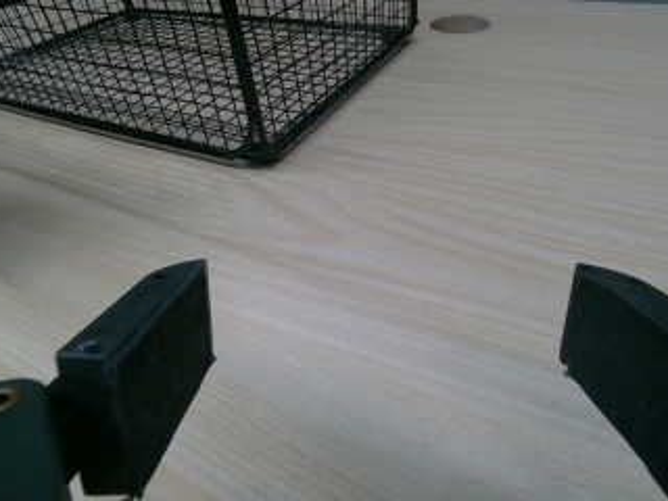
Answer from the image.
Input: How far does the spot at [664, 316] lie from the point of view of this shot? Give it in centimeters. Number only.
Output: 7.0
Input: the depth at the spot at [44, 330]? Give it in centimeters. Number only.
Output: 17.4
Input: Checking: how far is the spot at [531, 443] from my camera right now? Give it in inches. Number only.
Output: 4.9
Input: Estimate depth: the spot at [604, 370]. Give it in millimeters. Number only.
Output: 81
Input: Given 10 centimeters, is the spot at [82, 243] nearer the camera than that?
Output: nope
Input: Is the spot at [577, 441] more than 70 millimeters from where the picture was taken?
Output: yep
